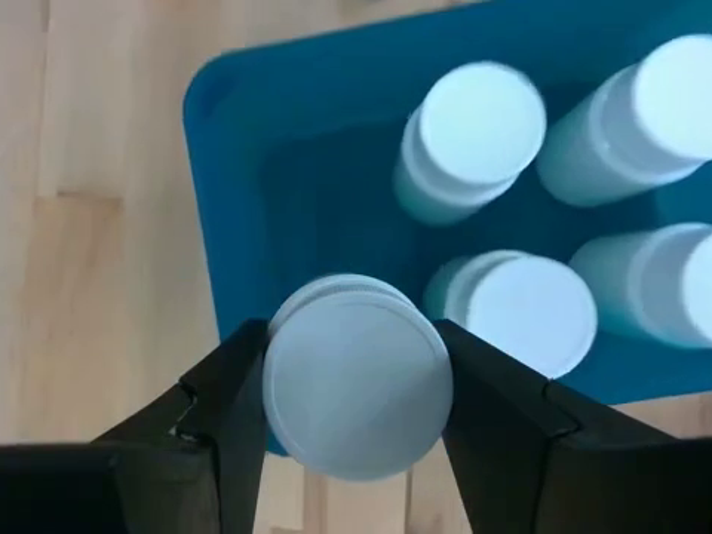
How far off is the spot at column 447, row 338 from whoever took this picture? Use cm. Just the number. 9.7
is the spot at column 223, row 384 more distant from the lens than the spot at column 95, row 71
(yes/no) No
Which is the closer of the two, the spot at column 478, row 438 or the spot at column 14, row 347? spot at column 478, row 438
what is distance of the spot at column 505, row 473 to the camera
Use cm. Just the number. 7.6
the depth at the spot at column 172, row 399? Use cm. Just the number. 6.7
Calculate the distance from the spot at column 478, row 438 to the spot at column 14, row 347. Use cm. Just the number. 21.9
